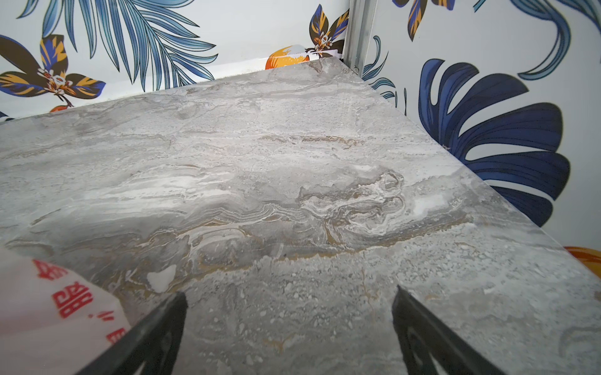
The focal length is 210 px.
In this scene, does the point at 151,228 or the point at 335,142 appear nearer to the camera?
the point at 151,228

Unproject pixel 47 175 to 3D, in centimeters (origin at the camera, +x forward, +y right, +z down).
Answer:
(23.5, -27.3, -0.8)

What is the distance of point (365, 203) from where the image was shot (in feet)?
0.634

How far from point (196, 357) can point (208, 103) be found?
0.958 feet

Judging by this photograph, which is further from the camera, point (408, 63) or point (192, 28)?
point (192, 28)

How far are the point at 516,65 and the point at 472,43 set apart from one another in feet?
0.165

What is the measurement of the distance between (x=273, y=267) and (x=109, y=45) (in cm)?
40.6

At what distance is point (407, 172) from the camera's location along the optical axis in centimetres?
21.4

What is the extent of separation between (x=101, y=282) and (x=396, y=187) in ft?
0.847

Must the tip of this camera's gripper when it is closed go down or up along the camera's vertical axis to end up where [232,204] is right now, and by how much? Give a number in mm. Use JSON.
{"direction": "up", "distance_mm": 32}

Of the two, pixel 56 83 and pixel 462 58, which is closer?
pixel 462 58

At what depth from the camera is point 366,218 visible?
7.21 inches

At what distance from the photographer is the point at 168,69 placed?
0.371 metres

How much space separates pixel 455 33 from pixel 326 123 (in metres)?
0.170

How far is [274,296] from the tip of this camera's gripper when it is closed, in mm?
58

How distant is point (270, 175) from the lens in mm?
219

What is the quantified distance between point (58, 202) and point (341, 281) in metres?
0.279

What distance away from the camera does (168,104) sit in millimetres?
321

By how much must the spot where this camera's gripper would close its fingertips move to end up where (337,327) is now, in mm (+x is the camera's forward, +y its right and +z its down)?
(39, 29, 35)

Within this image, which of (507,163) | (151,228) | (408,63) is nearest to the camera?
(151,228)

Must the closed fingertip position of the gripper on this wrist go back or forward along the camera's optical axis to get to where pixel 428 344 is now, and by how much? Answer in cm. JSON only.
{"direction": "back", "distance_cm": 2.3}

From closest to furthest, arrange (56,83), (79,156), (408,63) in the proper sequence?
(79,156)
(408,63)
(56,83)

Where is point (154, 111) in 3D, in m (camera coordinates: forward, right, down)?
(0.310, -0.202, -0.099)

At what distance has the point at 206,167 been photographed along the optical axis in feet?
0.756

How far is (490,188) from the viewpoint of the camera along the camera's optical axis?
0.195 meters

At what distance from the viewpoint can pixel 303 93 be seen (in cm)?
32.5

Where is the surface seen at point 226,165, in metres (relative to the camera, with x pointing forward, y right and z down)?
(0.232, -0.071, -0.019)
